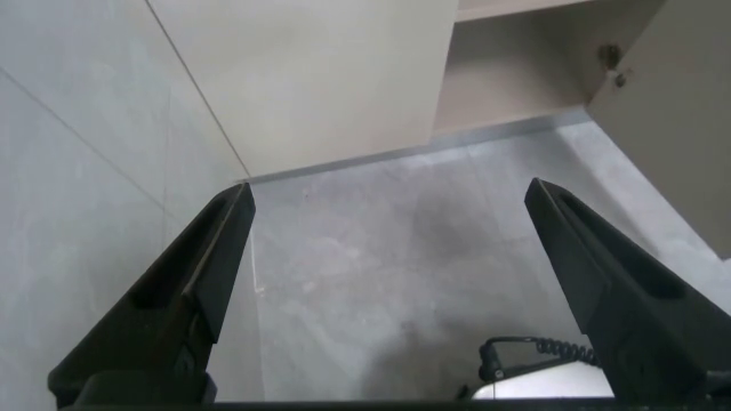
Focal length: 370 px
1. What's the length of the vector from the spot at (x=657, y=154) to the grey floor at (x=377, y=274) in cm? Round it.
about 59 centimetres
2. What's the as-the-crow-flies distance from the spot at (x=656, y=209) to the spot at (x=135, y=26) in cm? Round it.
about 105 centimetres
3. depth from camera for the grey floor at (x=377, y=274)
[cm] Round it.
about 80 centimetres
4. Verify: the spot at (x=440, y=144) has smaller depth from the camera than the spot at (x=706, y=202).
no
